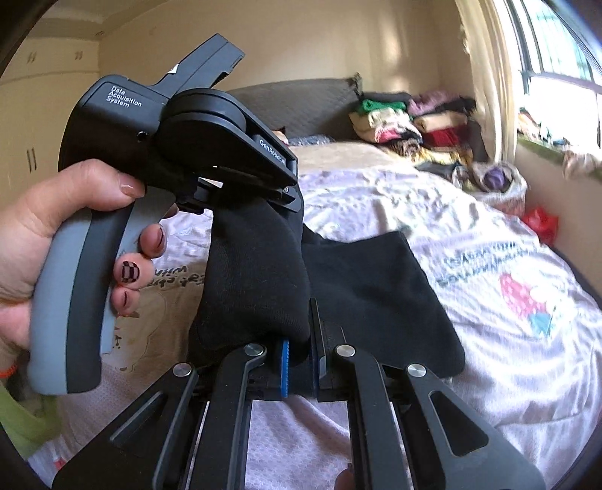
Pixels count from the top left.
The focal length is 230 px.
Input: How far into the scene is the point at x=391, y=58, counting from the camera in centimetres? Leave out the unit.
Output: 162.5
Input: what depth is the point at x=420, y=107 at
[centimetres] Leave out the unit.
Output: 130.2
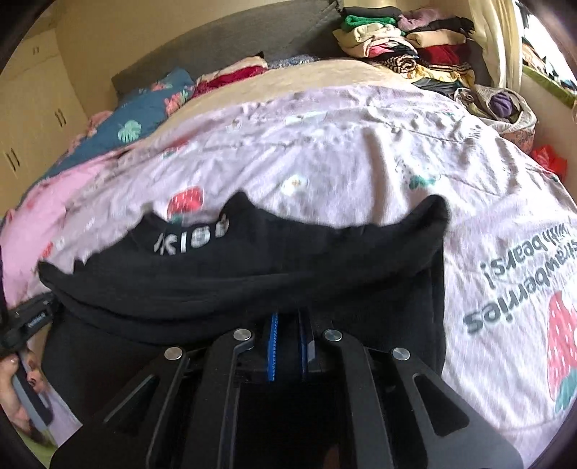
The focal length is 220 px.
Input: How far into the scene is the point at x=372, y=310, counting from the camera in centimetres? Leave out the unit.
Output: 12.3
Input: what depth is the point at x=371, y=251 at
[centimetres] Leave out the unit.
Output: 14.1
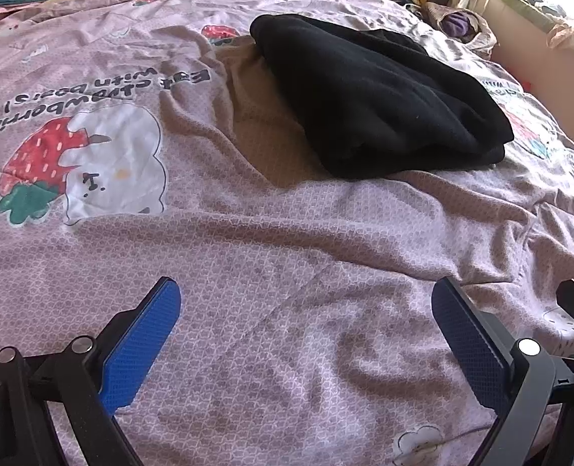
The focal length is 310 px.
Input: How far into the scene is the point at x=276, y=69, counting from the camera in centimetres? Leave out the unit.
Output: 26.9
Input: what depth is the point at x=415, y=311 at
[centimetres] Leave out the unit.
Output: 16.5
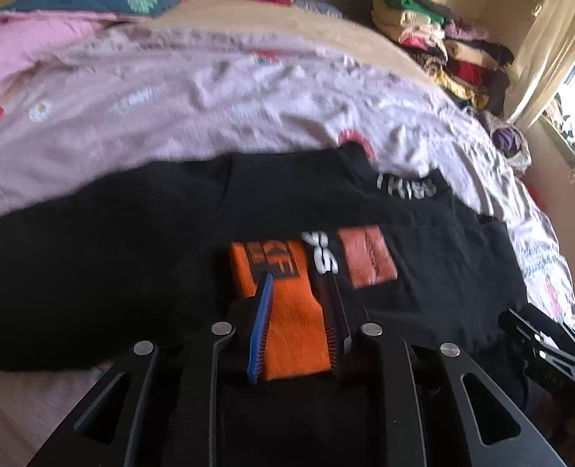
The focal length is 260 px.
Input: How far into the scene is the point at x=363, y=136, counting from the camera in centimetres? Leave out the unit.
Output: 32.1
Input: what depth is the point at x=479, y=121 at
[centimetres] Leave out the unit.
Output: 115.0
